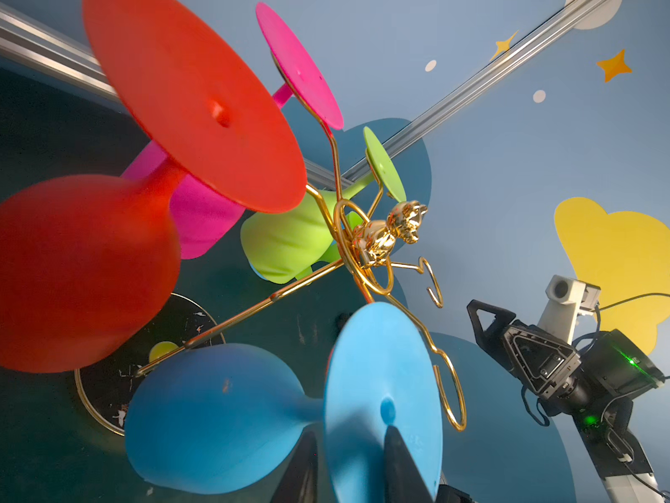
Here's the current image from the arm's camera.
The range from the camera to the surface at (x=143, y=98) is 2.9 in.
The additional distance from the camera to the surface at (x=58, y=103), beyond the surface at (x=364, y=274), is 7.8 in.
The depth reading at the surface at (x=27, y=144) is 12.8 in.
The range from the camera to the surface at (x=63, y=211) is 5.1 in.
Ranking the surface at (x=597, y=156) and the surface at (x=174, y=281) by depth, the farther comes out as the surface at (x=597, y=156).
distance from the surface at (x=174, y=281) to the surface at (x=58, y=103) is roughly 13.7 in
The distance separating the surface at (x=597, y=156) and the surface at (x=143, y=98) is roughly 32.8 in.
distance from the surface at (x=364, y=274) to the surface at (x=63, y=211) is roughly 5.6 in
